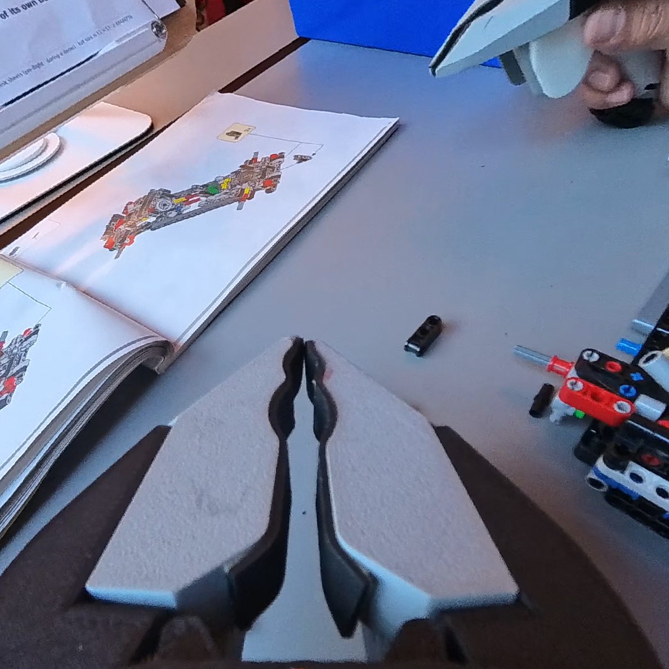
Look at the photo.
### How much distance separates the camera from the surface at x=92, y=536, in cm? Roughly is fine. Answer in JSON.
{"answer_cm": 7}

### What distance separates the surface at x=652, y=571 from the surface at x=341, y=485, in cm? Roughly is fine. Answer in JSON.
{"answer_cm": 14}

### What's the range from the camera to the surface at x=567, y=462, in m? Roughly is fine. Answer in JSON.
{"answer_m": 0.18}

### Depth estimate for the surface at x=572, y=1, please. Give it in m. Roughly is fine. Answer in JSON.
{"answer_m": 0.25}

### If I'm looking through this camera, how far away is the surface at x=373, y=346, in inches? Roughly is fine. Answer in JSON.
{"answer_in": 9}

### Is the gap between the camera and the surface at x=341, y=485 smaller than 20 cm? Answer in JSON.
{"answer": true}

